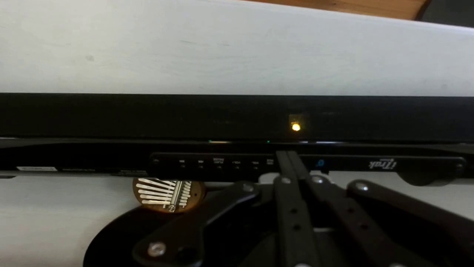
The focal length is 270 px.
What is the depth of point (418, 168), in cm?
18.8
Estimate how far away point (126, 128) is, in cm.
20.3
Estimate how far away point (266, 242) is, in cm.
9.1
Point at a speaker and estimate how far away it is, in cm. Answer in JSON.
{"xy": [222, 117], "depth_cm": 20.8}
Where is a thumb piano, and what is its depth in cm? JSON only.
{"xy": [168, 194], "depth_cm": 25.9}
